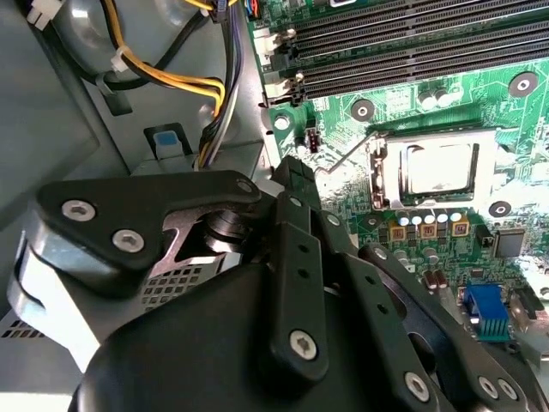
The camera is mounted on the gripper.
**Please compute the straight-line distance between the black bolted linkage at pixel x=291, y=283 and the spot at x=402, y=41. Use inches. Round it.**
5 inches

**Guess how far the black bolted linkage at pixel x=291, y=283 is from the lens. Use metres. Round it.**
0.08 metres

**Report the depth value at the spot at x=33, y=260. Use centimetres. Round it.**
7 centimetres

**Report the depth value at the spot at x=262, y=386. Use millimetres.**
60 millimetres

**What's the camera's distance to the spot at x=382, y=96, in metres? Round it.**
0.17 metres

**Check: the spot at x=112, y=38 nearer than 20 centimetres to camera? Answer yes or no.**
yes

